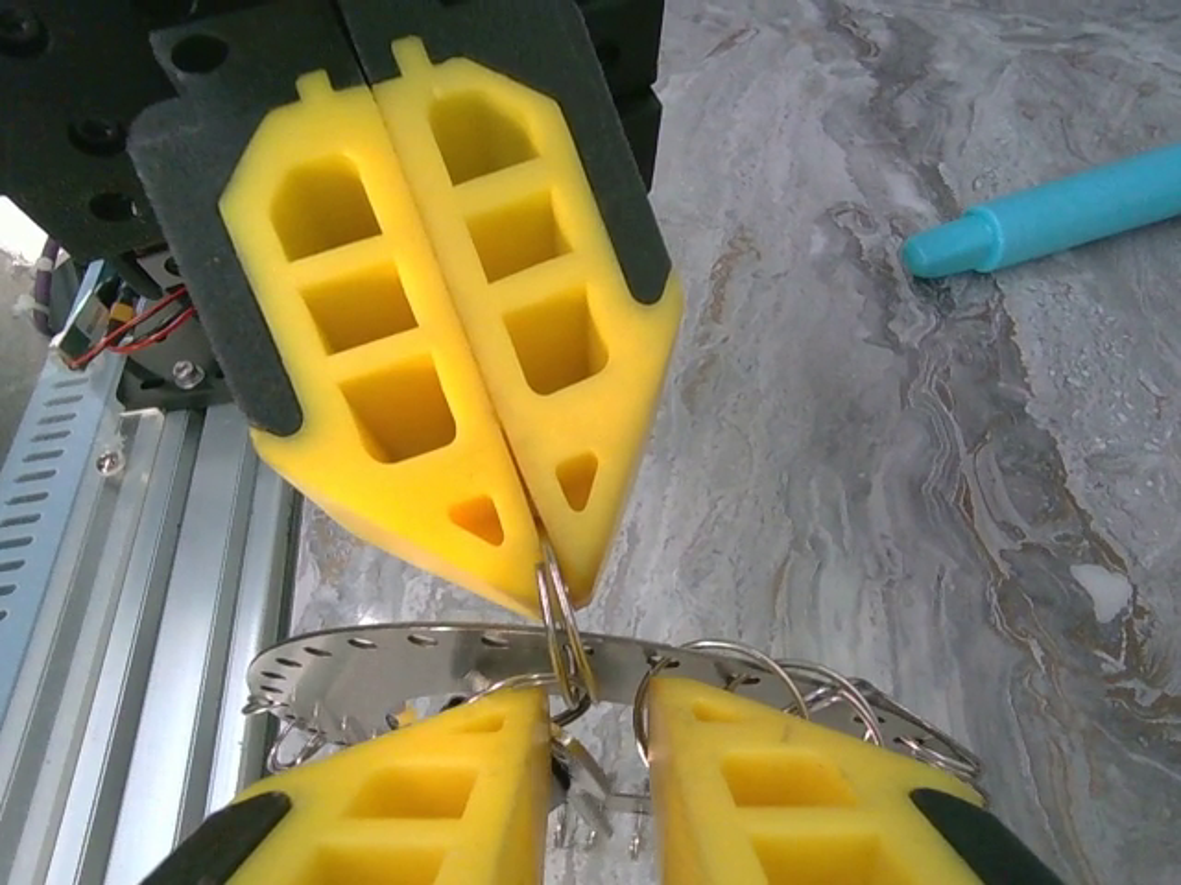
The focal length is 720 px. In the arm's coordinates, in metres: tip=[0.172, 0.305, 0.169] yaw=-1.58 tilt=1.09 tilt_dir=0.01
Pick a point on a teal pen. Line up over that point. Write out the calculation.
Teal pen: at (1126, 194)
Where the gripper would land: (623, 868)
Offset right in the picture ≈ 0.243 m
Offset up in the picture ≈ 0.257 m
Picture right, in the arm's axes = (cos(yaw), sin(yaw)) = (cos(-1.58), sin(-1.58)) = (-0.009, -1.000)
Picture up, in the arm's axes = (-sin(yaw), cos(yaw)) = (1.000, -0.009)
Move = offset right × picture right + offset up × picture up = 0.243 × (-0.009, -1.000) + 0.257 × (1.000, -0.009) = (0.255, -0.245) m
New position = tip + move = (0.172, 0.305) + (0.255, -0.245) = (0.427, 0.060) m
Distance to move = √(0.255² + (-0.245)²) = 0.354 m
Lined up to begin with (within 0.02 m)? 0.354 ≥ 0.02, so no
